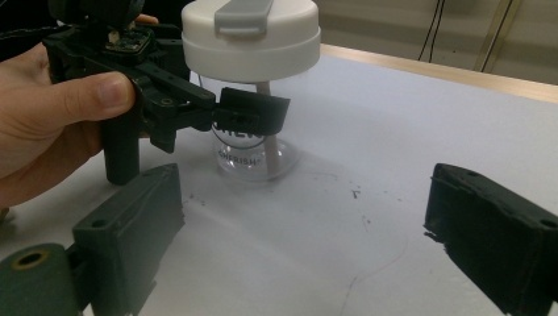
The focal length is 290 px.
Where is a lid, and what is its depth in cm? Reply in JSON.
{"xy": [250, 38], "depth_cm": 13.3}
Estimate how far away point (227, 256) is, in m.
0.169
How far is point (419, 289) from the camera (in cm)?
14.7
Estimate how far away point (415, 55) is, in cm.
133.1
